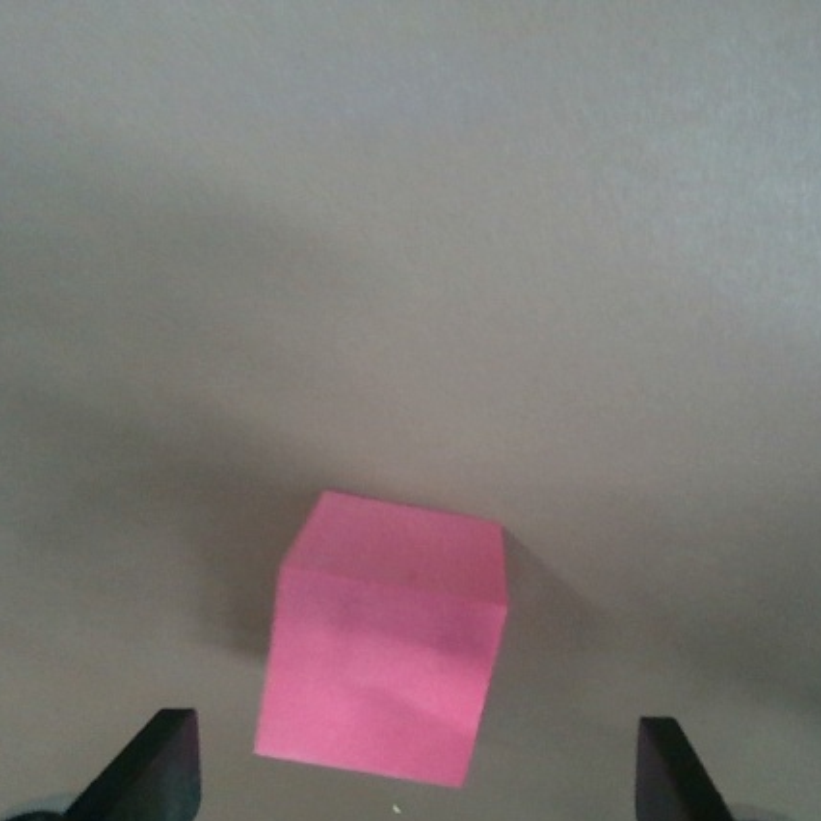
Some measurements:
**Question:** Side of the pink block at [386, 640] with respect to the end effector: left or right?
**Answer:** left

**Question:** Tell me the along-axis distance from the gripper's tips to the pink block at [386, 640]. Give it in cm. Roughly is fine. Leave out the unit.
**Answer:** 3

